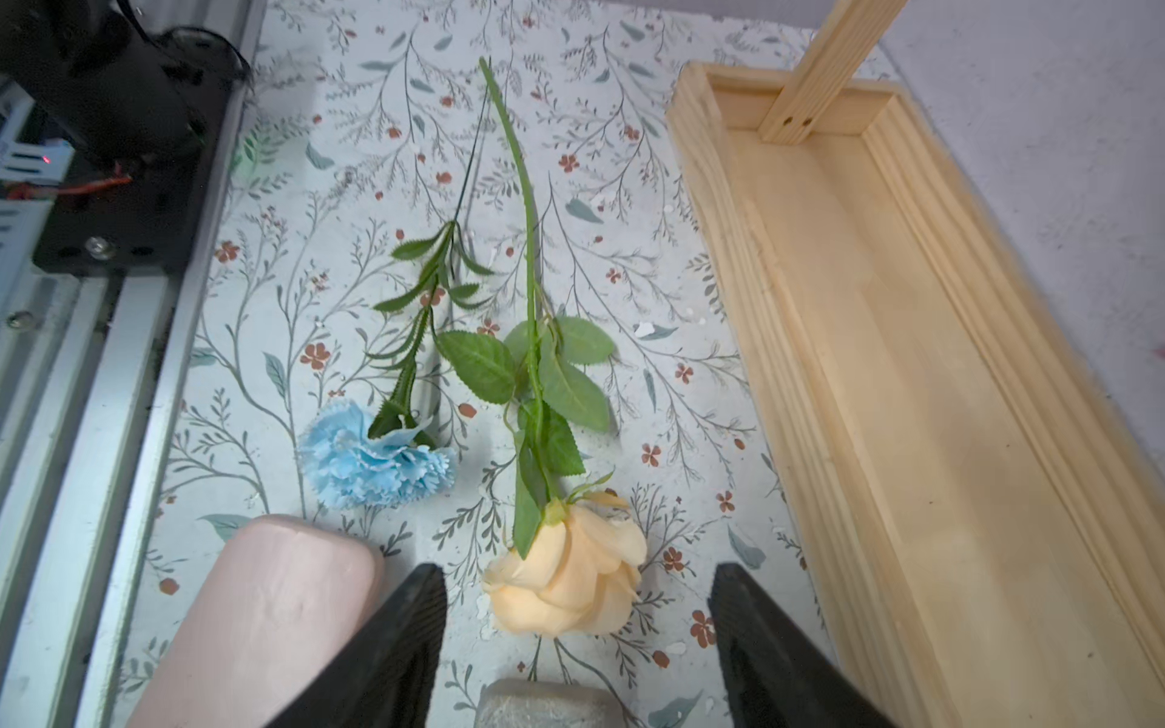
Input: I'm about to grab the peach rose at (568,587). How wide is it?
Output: 2.8in
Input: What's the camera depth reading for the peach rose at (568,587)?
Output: 7.0in
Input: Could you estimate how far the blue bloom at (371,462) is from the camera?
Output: 7.2in
